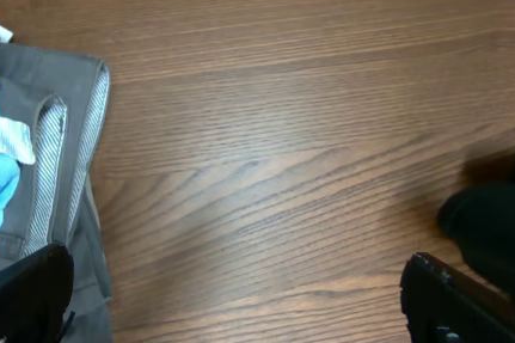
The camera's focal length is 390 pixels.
<question>How far in front of the end effector tip, along its axis, is the black garment at pixel (514,227)?</question>
<answer>about 0.158 m</answer>
<question>how much do we shift the wrist sideways to center the fingers on the black garment at pixel (514,227)</question>
<answer>0.207 m to the right</answer>
